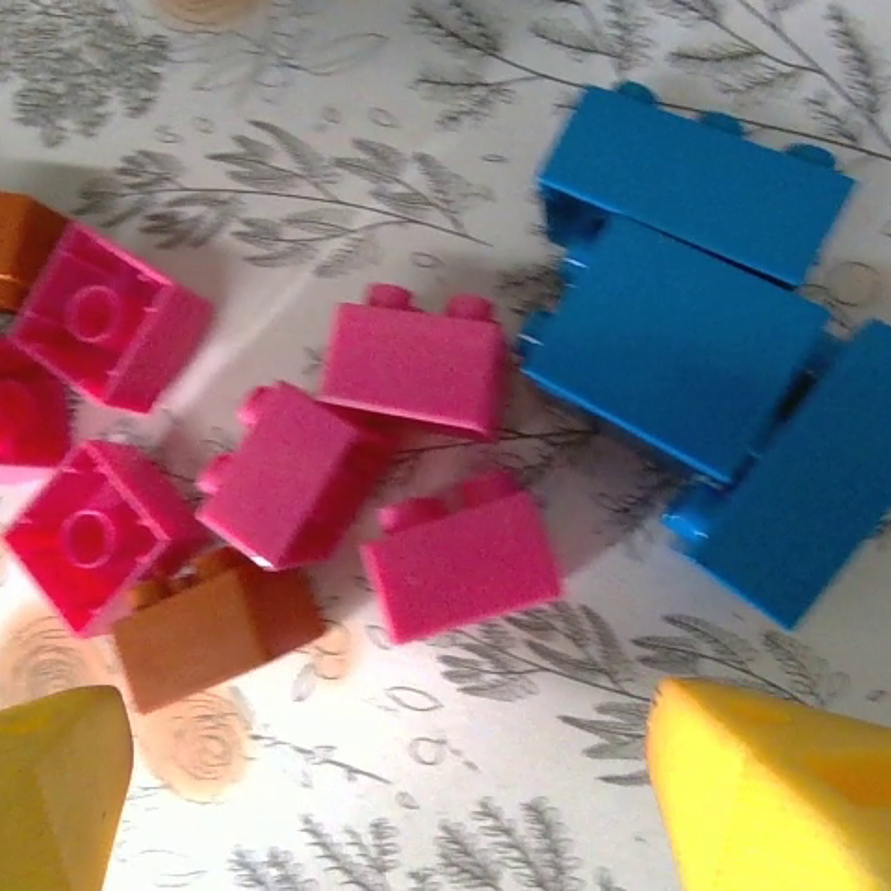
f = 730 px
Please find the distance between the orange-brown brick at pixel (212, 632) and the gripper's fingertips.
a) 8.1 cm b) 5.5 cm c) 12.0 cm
b
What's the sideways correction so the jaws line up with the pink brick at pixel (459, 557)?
1.3 cm right
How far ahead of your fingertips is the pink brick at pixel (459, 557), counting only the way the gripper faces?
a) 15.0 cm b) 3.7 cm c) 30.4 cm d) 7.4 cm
b
